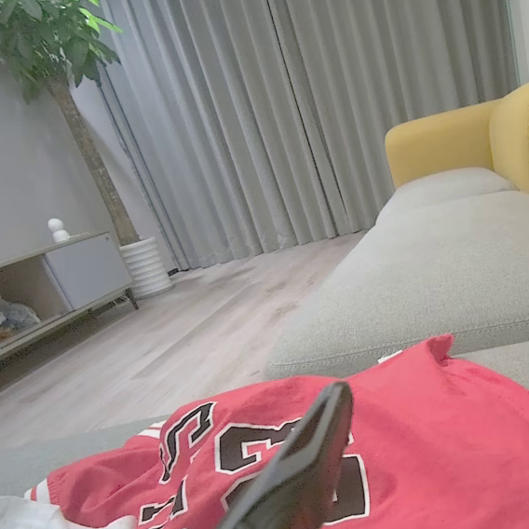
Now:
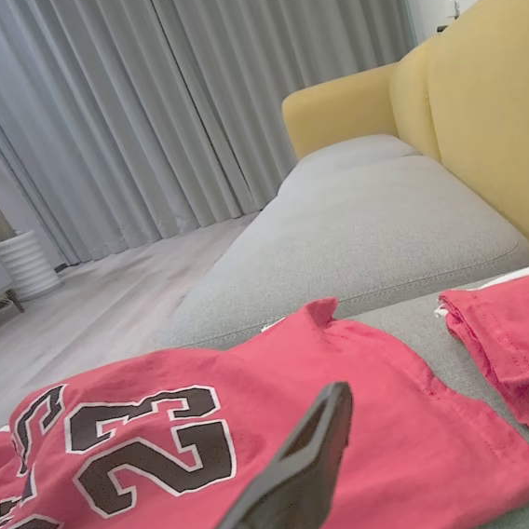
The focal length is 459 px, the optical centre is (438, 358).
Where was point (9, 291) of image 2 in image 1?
[128, 290]
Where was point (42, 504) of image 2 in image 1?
[191, 519]
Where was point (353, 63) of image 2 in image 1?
[454, 99]
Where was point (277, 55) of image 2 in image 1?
[384, 90]
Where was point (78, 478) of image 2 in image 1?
[226, 497]
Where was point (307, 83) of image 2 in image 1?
[410, 116]
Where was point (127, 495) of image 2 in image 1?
hidden
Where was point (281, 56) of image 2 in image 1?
[388, 90]
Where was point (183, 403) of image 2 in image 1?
hidden
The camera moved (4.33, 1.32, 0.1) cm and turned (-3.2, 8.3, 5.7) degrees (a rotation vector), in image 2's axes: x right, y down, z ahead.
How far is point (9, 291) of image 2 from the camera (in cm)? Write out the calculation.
Match in image 1: (128, 290)
Lens distortion: too large to triangulate
Depth by eye ≈ 245.5 cm
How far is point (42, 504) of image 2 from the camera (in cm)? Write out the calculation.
Match in image 1: (191, 519)
Lens distortion: too large to triangulate
Depth by eye ≈ 22.5 cm
